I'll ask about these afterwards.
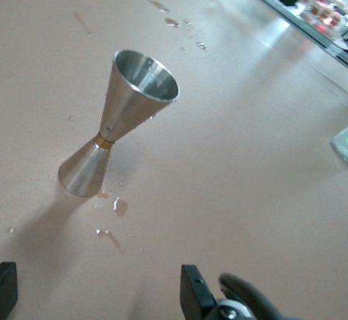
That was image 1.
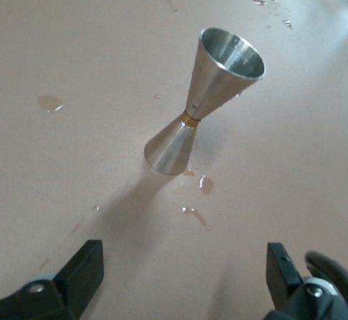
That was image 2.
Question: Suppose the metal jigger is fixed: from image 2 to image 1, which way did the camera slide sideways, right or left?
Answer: Right

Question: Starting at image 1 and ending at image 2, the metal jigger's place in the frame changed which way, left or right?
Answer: Right

